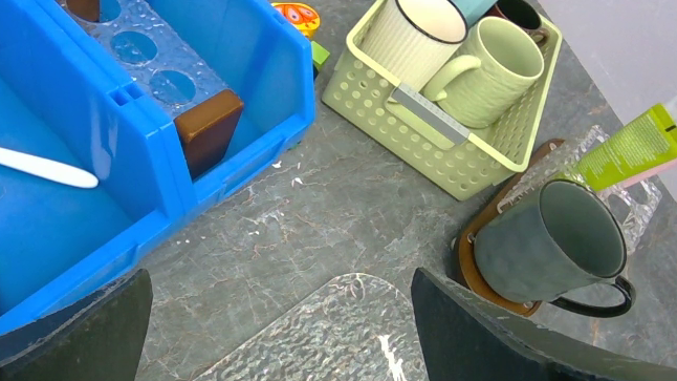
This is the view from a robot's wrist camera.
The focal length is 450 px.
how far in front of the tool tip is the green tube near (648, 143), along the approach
203 mm
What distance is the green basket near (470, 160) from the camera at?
436 mm
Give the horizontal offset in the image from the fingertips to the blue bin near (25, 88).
left: 199 mm
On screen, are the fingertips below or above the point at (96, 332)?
above
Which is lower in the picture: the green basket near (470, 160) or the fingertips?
the fingertips
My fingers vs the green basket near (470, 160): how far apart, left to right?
right: 180 mm
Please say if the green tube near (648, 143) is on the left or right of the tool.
right
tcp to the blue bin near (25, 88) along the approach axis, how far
223 mm
